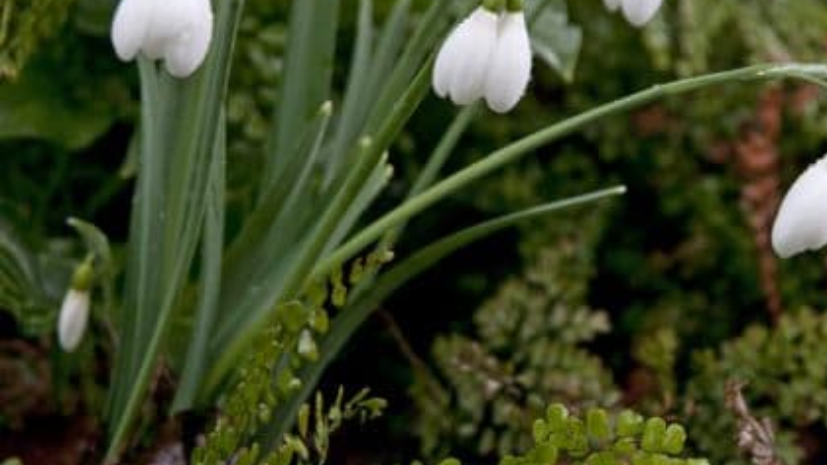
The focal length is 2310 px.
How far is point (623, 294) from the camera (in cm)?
51.8
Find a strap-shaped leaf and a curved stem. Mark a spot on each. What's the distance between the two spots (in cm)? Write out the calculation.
Strap-shaped leaf: at (400, 278), depth ~ 41.2 cm
Curved stem: at (560, 134), depth ~ 39.9 cm
Gap in the image plane ~ 3.8 cm
Depth gap = 41.2 - 39.9 = 1.3 cm
Total distance = sqrt(gap in the image plane**2 + depth gap**2) = sqrt(3.8**2 + 1.3**2) = 4.0 cm
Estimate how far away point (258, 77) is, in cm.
47.4
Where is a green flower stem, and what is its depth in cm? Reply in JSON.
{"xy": [195, 101], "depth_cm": 39.4}
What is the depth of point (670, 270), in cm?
52.2
